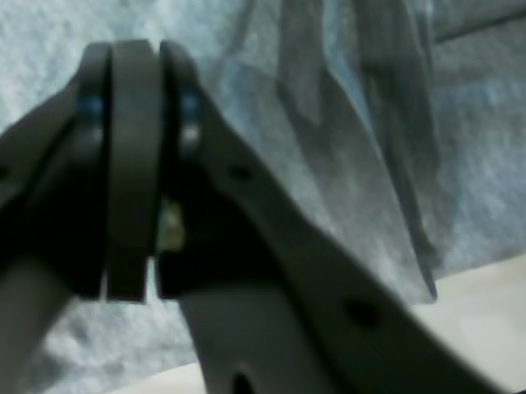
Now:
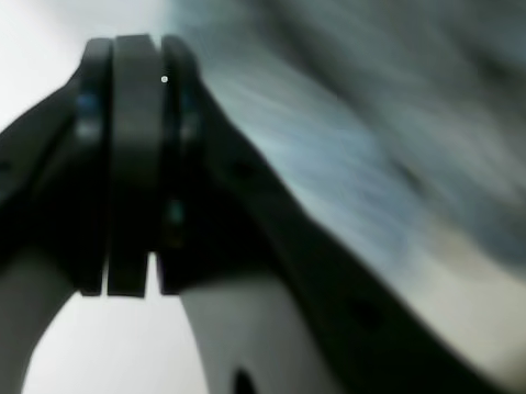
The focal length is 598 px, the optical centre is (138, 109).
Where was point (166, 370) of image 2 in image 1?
hidden
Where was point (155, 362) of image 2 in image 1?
hidden
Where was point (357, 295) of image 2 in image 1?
on the gripper
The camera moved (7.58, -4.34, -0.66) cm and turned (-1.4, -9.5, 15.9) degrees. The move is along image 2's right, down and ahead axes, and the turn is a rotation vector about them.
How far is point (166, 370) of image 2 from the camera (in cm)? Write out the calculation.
Match in image 1: hidden, so can't triangulate
Estimated depth ≈ 19.8 cm
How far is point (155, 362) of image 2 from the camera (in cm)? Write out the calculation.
Match in image 1: hidden, so can't triangulate
Estimated depth ≈ 19.9 cm
